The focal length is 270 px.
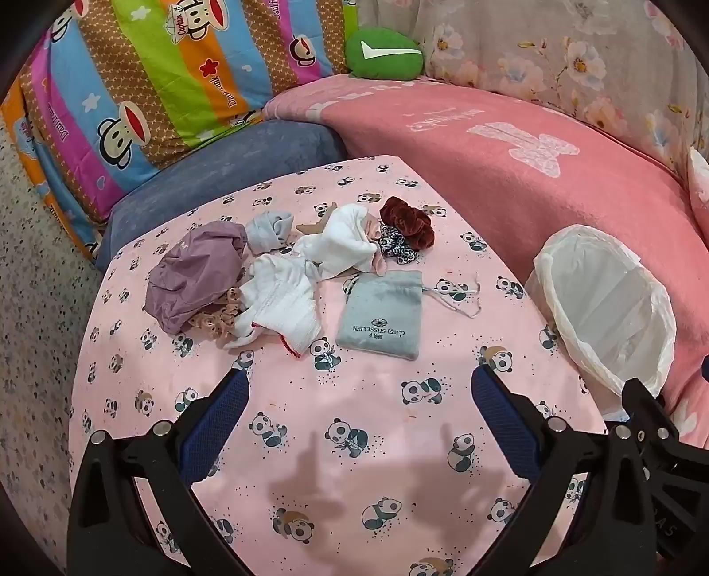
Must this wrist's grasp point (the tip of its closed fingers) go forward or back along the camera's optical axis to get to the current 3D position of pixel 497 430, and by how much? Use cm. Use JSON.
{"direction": "back", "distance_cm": 4.7}

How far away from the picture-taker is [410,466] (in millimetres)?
177

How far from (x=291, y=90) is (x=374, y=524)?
1.22 meters

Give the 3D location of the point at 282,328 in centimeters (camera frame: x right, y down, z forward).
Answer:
(-7.0, 3.4, 23.4)

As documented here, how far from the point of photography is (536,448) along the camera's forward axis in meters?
0.06

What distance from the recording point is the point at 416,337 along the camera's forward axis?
23.8 cm

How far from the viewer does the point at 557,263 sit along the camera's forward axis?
31.7cm

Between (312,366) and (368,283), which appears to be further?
(368,283)

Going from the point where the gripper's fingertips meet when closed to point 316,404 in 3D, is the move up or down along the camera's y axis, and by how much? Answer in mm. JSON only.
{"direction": "down", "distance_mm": 62}

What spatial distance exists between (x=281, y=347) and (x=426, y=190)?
318 millimetres

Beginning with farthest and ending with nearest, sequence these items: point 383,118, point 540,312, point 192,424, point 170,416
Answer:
point 383,118, point 540,312, point 170,416, point 192,424

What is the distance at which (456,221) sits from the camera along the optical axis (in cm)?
34.8

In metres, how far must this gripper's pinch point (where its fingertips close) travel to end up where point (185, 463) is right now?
0.09

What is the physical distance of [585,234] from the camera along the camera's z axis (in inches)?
11.31

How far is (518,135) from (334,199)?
435mm

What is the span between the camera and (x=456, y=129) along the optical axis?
0.46 meters

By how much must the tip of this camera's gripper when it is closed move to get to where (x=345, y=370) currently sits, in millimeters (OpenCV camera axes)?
(-13, 36, 103)

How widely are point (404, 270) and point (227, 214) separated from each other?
31.7 centimetres

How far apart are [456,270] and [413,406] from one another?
15.9 cm

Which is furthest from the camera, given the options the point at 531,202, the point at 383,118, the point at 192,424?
the point at 383,118

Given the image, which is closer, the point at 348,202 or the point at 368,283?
the point at 368,283

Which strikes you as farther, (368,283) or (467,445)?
(368,283)

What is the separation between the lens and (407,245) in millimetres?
300

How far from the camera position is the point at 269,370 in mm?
240

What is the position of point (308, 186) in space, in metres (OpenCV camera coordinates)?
(-0.090, -0.179, 0.441)

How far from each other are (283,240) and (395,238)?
14.2cm

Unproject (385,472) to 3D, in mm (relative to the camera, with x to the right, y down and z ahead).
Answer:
(19, 140, 176)
